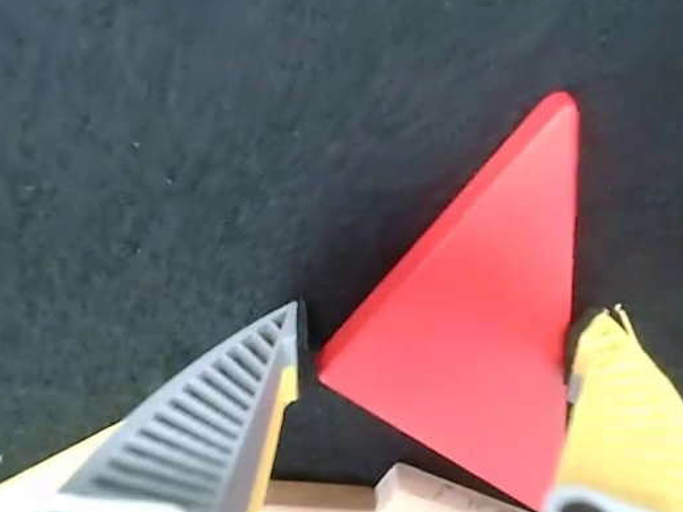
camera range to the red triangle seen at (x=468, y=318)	116 mm.
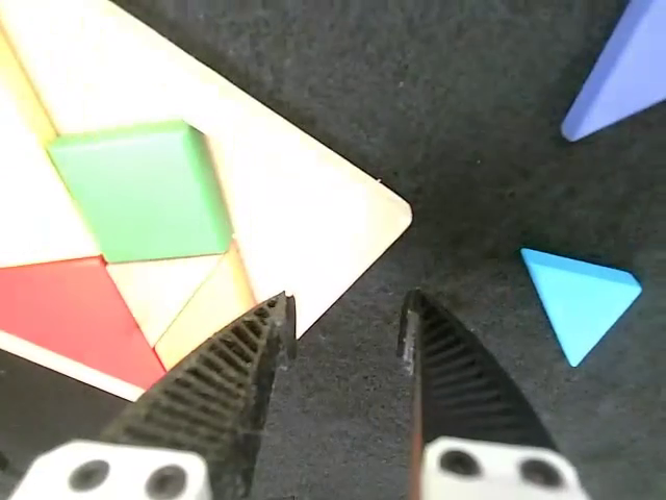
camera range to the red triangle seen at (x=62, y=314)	152 mm.
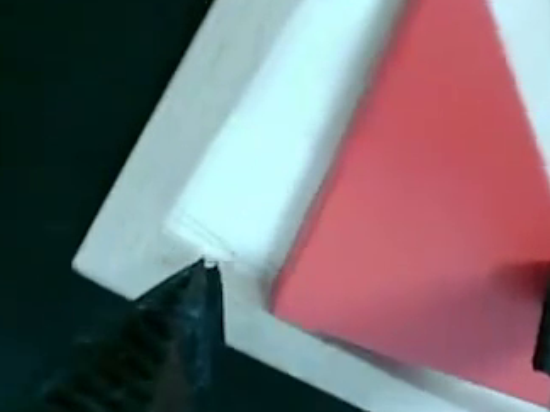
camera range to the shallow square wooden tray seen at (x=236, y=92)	117 mm.
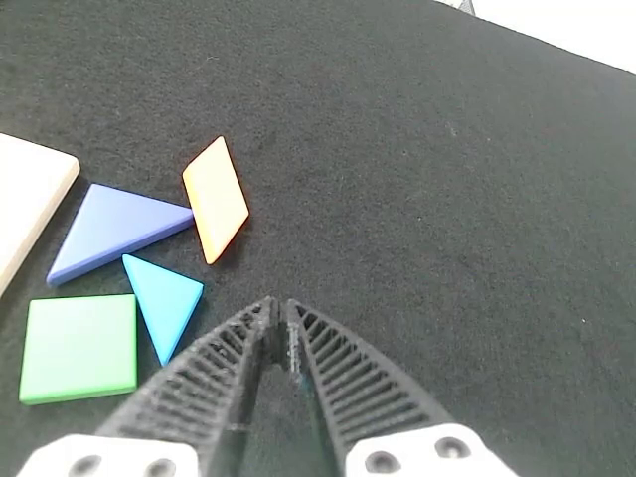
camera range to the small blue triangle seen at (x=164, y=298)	178 mm.
